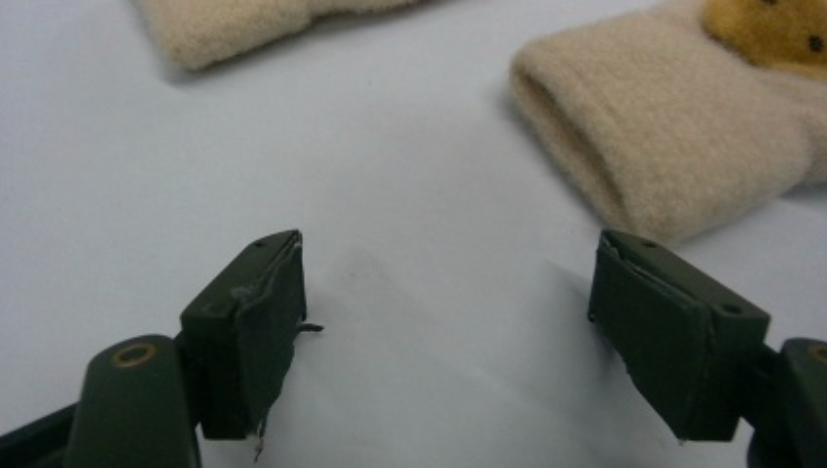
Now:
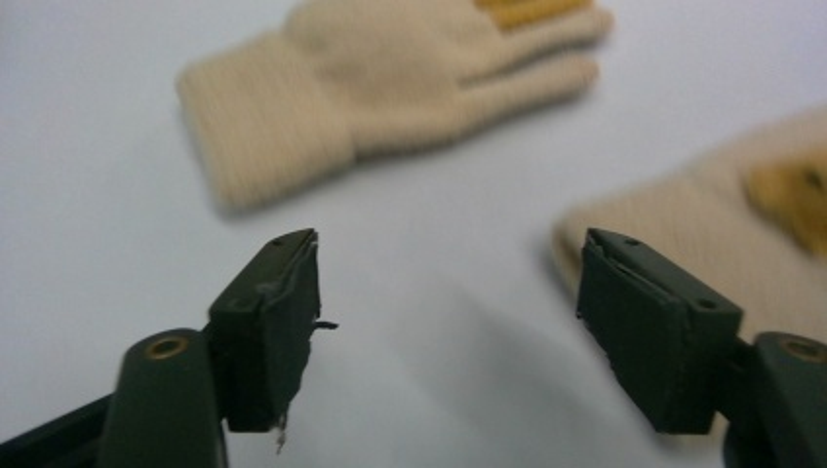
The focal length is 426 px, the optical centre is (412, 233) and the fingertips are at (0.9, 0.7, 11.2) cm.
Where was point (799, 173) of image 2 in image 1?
out of view
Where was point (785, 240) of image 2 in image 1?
[738, 55]
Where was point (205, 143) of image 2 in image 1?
[150, 2]
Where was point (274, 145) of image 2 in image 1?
[223, 1]
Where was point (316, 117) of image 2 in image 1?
out of view
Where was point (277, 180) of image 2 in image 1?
[228, 35]
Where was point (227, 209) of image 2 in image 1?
[176, 71]
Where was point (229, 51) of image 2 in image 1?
out of view
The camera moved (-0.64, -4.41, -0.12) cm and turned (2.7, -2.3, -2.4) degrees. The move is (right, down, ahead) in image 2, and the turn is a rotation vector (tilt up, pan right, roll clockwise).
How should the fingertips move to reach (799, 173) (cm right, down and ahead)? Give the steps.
Same point in image 1: out of view, so can't triangulate
Depth by eye ≈ 12.8 cm
Right of the camera ≈ 11.8 cm
Down from the camera ≈ -1.8 cm
Offset = (right, down, depth) - fingertips = (11.8, -1.8, 12.8) - (0.9, 0.7, 11.2) = (10.9, -2.5, 1.6) cm
If I closed now, would that point be between the fingertips? no
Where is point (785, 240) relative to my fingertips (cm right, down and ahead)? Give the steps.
Same point in image 1: (738, 55)
Lens distortion: small
Corrected for the turn = (738, 55) rotated by (-2.7, 2.3, 2.4) degrees = (767, 87)
Shift in y = 87 - 240 = -153 px
Pixels from centre = 87 - 233 = -146 px
Depth = (focal length × move down - pixels from centre × move ahead) / shift = (426 × (-4.41) - (-146) × (-0.12)) / (-153) = (-1878.66 - 17.52) / (-153) = -1896.18 / (-153) = 12.4 cm
Right of the camera = (x - centre x) × depth / focal length = (785 - 412) × 12.4 / 426 = 10.9 cm
Down from the camera = (y - centre y) × depth / focal length = (240 - 233) × 12.4 / 426 = 0.2 cm
Offset = (right, down, depth) - fingertips = (10.9, 0.2, 12.4) - (0.9, 0.7, 11.2) = (10.0, -0.5, 1.2) cm
If I closed now, would that point be between the fingertips? no
